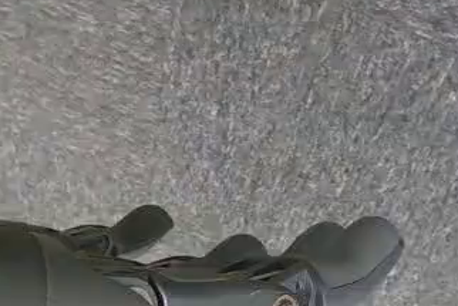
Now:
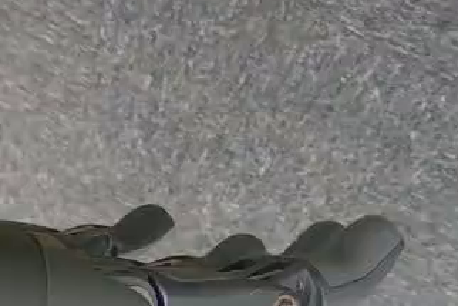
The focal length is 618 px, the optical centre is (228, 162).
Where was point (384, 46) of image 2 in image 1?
[456, 47]
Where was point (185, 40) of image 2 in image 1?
[248, 65]
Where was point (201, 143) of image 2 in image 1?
[273, 168]
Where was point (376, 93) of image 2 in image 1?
[452, 97]
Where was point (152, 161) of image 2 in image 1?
[226, 191]
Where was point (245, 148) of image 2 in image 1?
[319, 170]
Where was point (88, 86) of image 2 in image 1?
[156, 122]
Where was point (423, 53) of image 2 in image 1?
out of view
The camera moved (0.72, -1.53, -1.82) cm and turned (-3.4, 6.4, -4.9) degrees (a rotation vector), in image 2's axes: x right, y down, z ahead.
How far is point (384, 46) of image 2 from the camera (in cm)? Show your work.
In image 1: (456, 47)
Lens distortion: small
Without the rotation = (456, 47) rotated by (3.4, -6.4, 4.9) degrees = (393, 30)
Shift in y = 30 - 46 = -16 px
Pixels from centre = 30 - 162 = -132 px
Depth = (focal length × move down - pixels from centre × move ahead) / shift = (618 × (-1.53) - (-132) × (-1.82)) / (-16) = (-945.54 - 240.24) / (-16) = -1185.78 / (-16) = 74.1 cm
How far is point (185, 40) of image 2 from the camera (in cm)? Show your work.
In image 1: (248, 65)
Lens distortion: small
Without the rotation = (248, 65) rotated by (3.4, -6.4, 4.9) degrees = (189, 26)
Shift in y = 26 - 40 = -14 px
Pixels from centre = 26 - 162 = -136 px
Depth = (focal length × move down - pixels from centre × move ahead) / shift = (618 × (-1.53) - (-136) × (-1.82)) / (-14) = (-945.54 - 247.52) / (-14) = -1193.06 / (-14) = 85.2 cm
